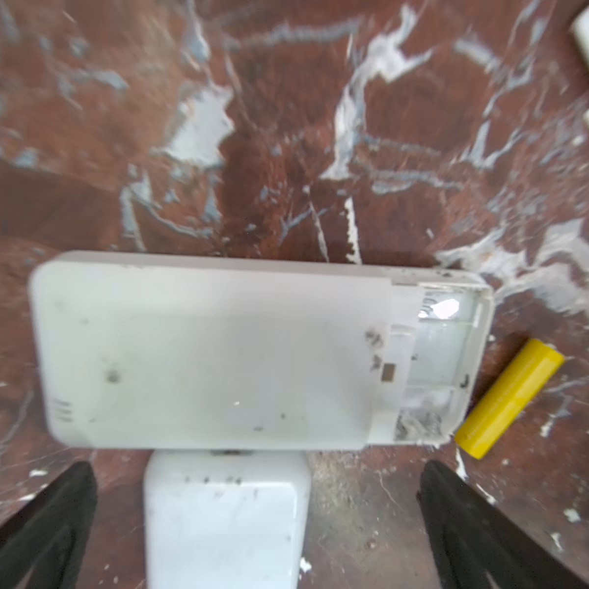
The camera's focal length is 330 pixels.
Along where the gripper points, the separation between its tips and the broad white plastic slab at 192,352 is 0.4 inches.
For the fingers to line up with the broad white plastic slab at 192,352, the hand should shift 0.7 inches left.
